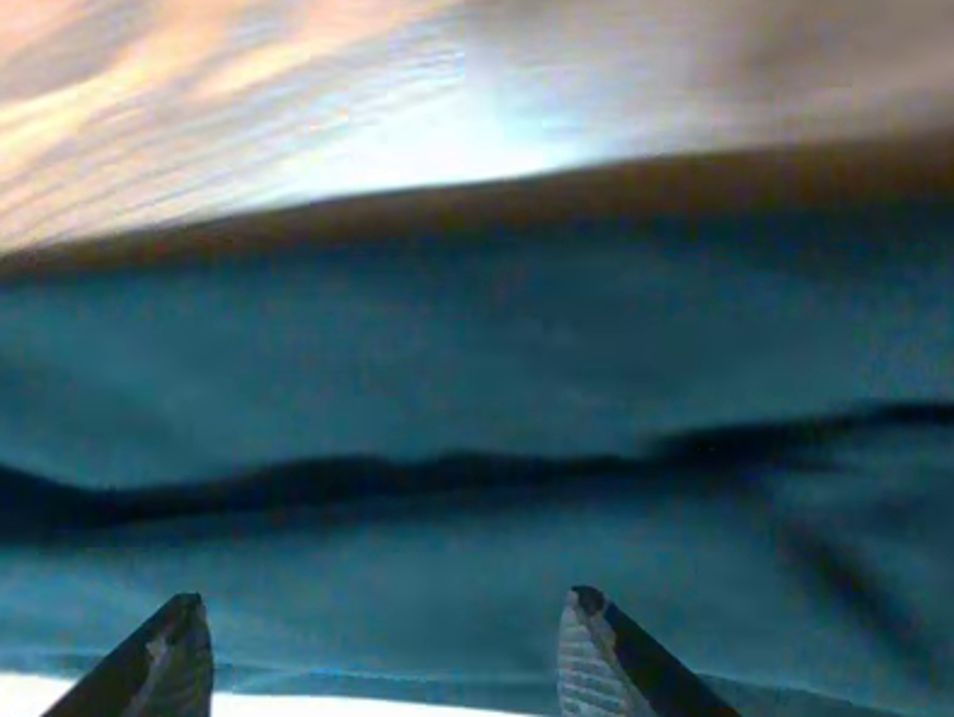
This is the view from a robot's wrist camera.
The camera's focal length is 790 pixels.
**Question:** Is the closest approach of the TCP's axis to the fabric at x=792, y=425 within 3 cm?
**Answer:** Nope.

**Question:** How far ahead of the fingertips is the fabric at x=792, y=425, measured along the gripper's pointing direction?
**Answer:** Looks like 64 mm.

